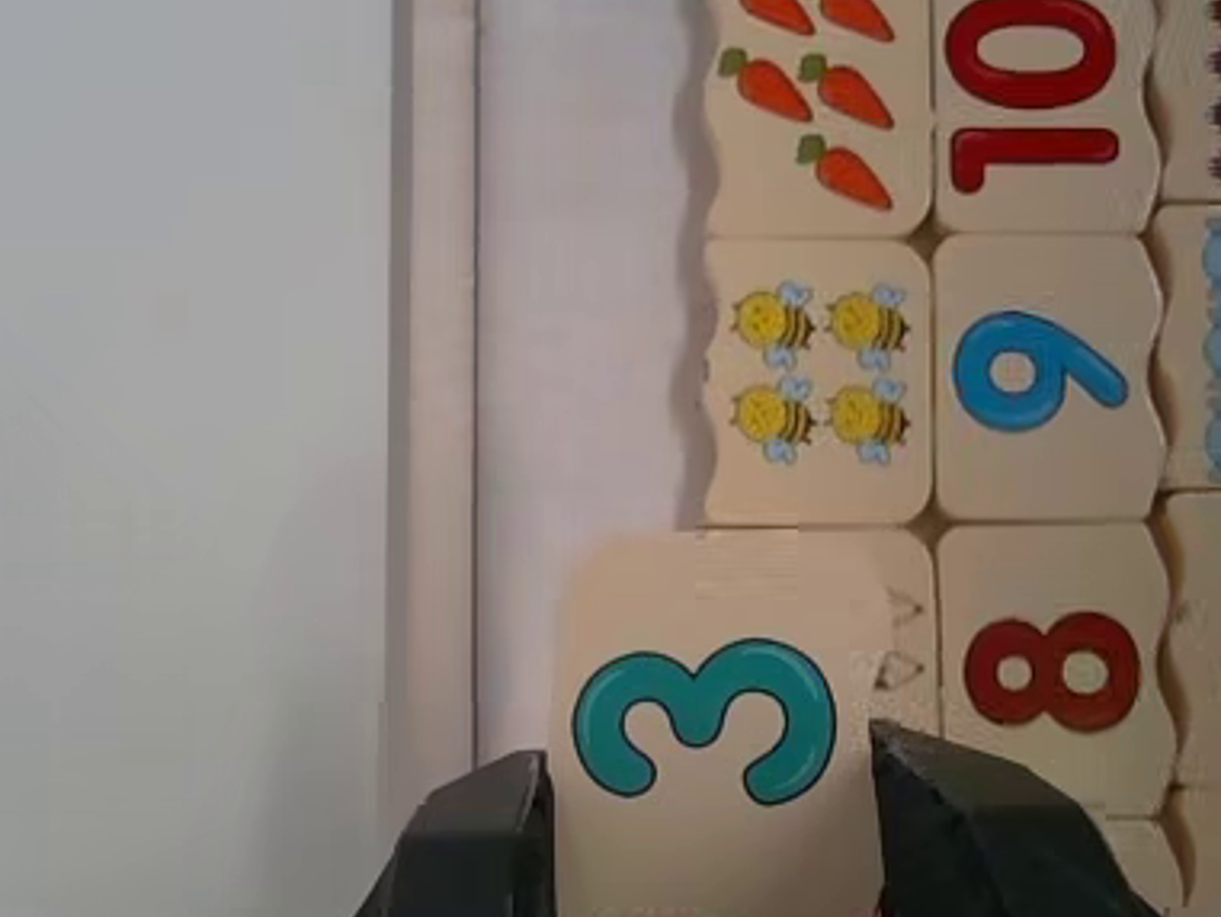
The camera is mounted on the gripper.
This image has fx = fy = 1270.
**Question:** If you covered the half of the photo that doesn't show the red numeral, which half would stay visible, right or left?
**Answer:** right

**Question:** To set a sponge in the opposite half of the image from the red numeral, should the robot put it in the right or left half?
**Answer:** left

